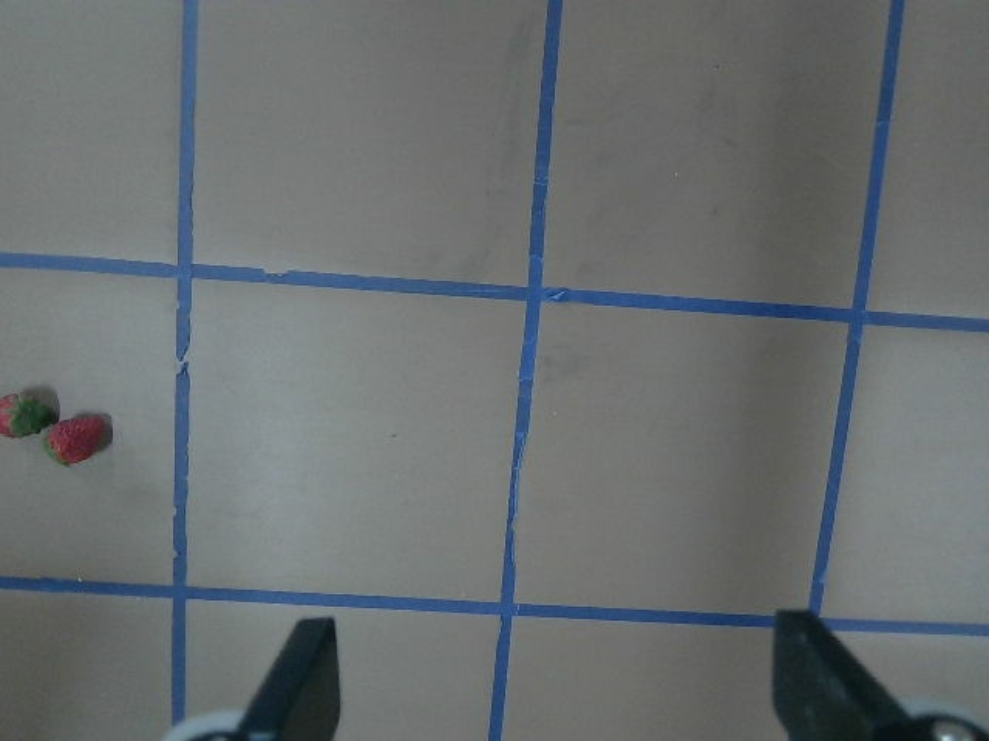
For alignment with the strawberry near (x=73, y=440), is a rightward move of the end effector required? Answer yes or no.

No

Tell me whether the jaws would still fall short of the strawberry near (x=73, y=440) once pushed 100 millimeters along their axis. Answer yes or no.

Yes

